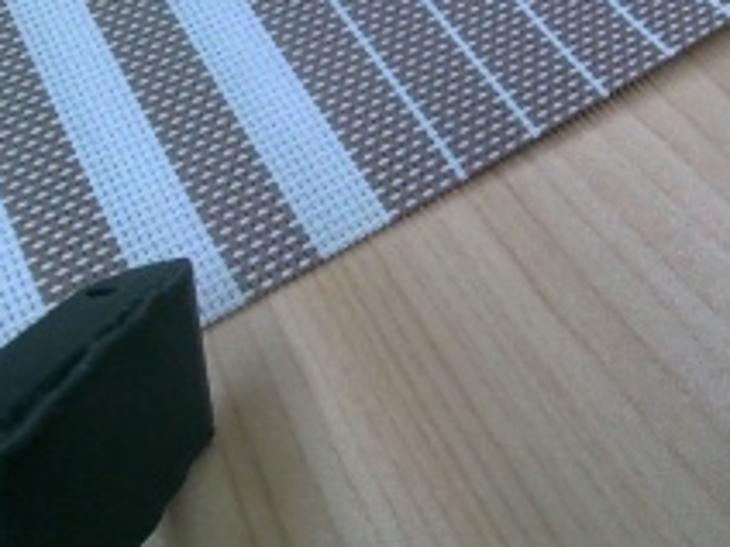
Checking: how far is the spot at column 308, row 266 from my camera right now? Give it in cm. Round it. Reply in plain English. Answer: The distance between the lens and the spot at column 308, row 266 is 12 cm.
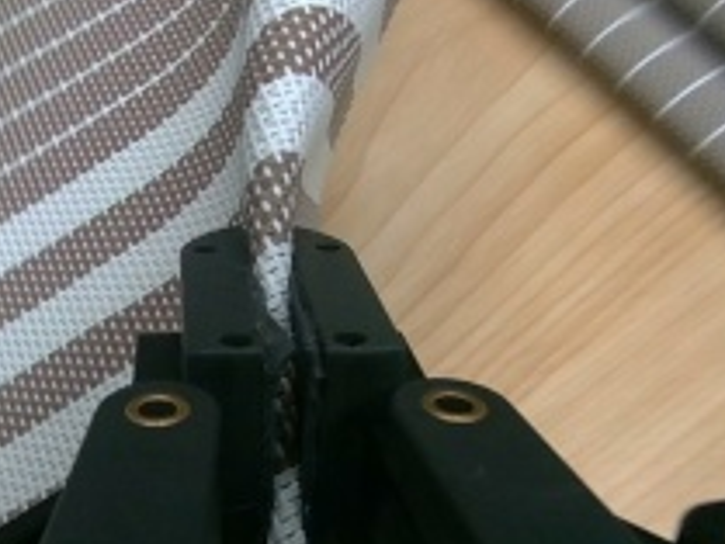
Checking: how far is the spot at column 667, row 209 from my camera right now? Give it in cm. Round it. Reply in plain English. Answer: The distance between the lens and the spot at column 667, row 209 is 23 cm.
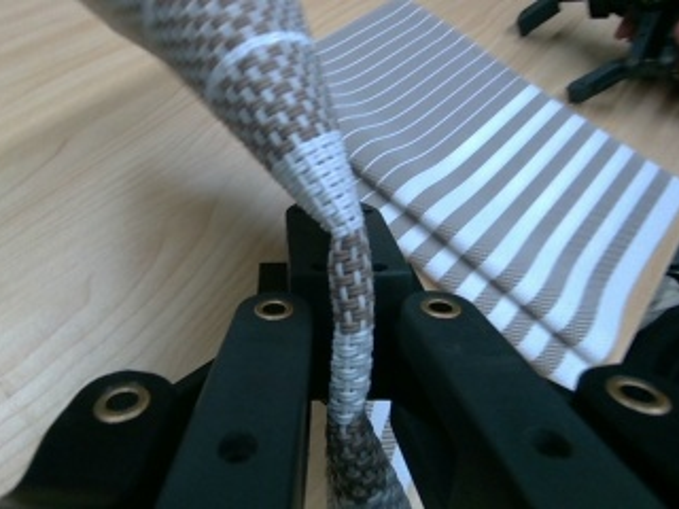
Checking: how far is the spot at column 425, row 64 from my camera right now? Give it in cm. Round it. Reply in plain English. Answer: The distance between the lens and the spot at column 425, row 64 is 41 cm.
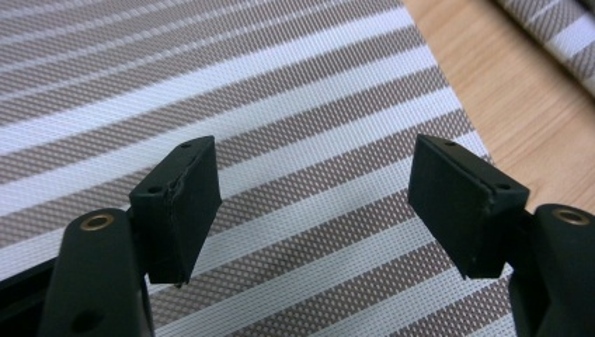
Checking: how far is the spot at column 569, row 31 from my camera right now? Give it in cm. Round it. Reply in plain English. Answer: The distance between the lens and the spot at column 569, row 31 is 14 cm.
